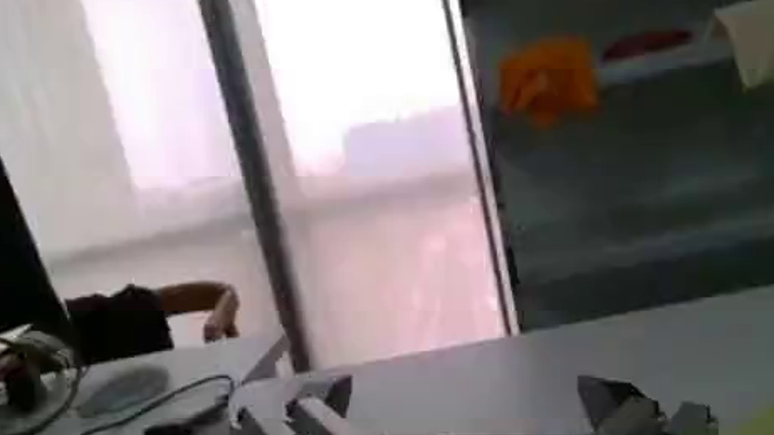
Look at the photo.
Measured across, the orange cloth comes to 17.6 centimetres.
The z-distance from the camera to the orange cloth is 105.3 centimetres.
